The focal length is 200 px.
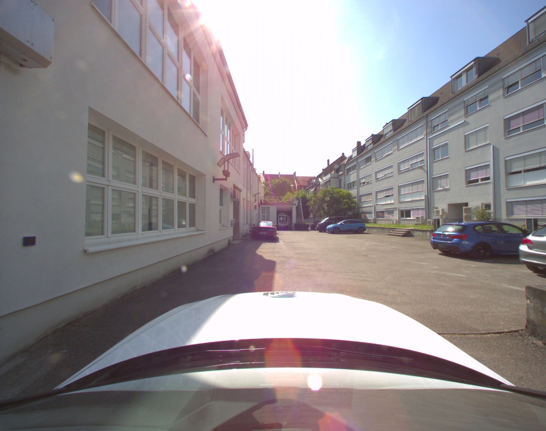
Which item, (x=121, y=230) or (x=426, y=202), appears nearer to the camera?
(x=121, y=230)

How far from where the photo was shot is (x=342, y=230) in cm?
2209

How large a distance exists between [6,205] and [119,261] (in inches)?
69.0

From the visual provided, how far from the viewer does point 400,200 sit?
26.6 m

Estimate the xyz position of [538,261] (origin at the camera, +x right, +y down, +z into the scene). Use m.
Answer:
(6.59, 1.17, 5.14)

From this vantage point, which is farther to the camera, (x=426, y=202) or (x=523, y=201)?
(x=426, y=202)

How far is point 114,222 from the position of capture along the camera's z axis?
13.1 ft

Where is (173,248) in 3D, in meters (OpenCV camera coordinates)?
(-2.76, 0.91, 5.49)

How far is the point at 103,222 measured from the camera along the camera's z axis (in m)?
3.80

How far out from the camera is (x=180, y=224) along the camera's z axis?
7.13 metres

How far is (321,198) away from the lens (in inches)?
1469

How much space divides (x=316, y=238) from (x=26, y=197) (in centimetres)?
1563

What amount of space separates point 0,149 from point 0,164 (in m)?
0.14

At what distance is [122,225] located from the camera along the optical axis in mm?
4517

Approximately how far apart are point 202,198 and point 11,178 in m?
5.67

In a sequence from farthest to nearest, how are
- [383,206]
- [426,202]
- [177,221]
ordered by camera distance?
[383,206] > [426,202] > [177,221]

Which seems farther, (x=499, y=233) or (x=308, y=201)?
(x=308, y=201)

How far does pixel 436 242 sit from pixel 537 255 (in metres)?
3.91

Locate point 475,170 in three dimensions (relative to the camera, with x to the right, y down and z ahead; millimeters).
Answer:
(16872, -3665, 17320)

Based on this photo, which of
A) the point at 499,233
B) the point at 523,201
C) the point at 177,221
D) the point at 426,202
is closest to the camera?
the point at 177,221

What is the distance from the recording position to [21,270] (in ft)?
7.43

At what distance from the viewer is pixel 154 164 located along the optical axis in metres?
5.62

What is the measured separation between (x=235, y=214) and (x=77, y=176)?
38.3 feet
